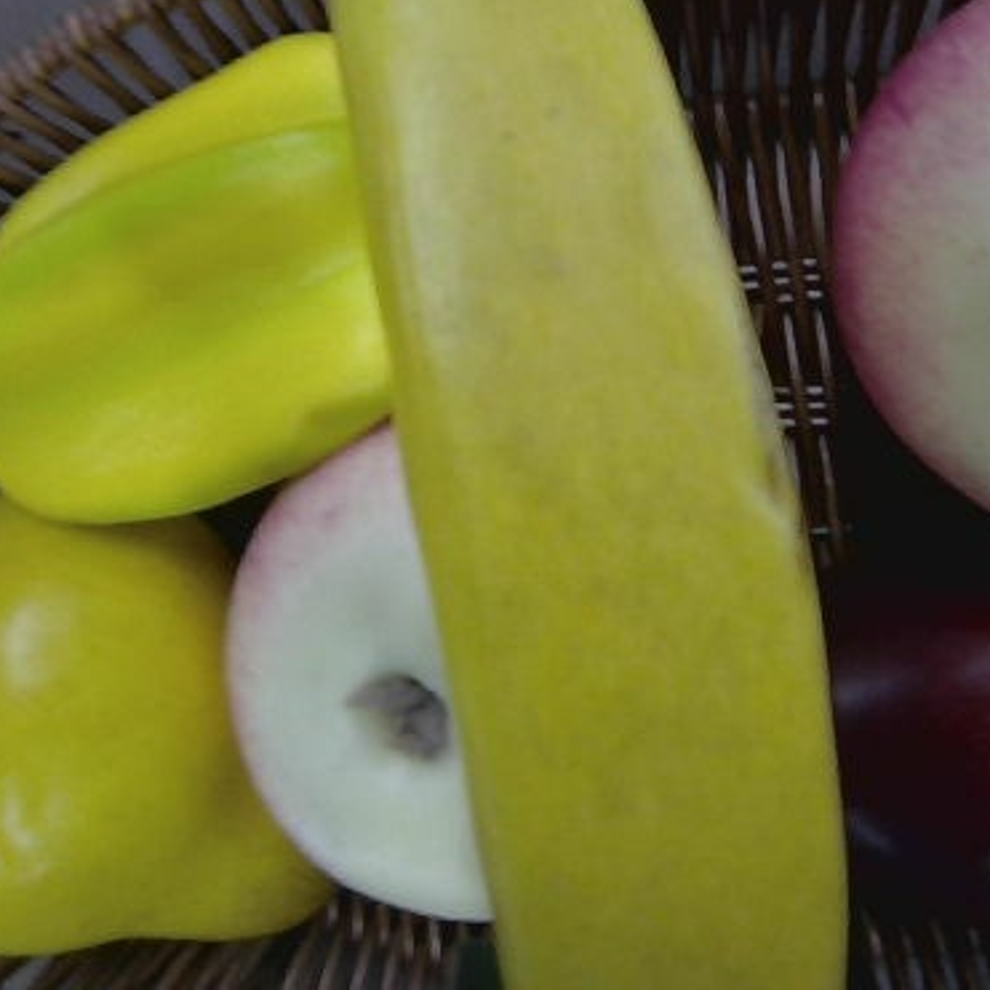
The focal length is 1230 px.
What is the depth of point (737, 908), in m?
0.12
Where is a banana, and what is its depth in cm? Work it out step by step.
Position in the image: (607, 508)
Edges: (395, 414), (754, 345)
Size in pixels = √((754 - 395)² + (414 - 345)²) = 366 px
True size ≈ 3.7 cm
Distance = focal length · true size / size in pixels = 1230 · 3.7 / 366 = 12.4 cm
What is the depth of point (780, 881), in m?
0.12
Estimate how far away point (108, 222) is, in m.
0.18
